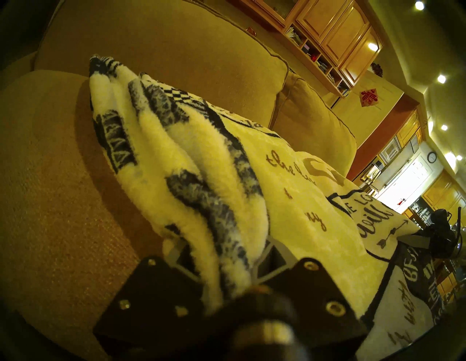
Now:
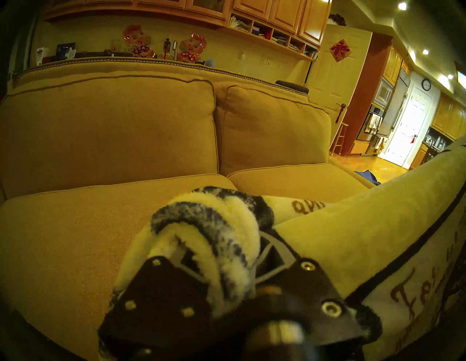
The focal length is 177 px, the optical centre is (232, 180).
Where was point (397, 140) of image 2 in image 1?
[386, 197]
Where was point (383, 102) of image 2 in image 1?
[387, 158]
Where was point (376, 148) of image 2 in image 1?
hidden
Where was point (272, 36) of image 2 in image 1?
[317, 60]
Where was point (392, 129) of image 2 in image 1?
[384, 186]
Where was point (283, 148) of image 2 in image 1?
[320, 154]
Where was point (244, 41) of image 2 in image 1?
[289, 54]
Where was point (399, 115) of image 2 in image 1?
[396, 176]
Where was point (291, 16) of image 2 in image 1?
[340, 49]
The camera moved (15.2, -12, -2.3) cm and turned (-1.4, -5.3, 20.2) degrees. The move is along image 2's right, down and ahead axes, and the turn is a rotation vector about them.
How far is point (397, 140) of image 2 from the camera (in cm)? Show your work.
In image 1: (386, 197)
Lens distortion: too large to triangulate
Depth ≈ 377.8 cm
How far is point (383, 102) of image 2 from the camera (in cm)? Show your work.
In image 1: (387, 158)
Lens distortion: too large to triangulate
Depth ≈ 288.0 cm
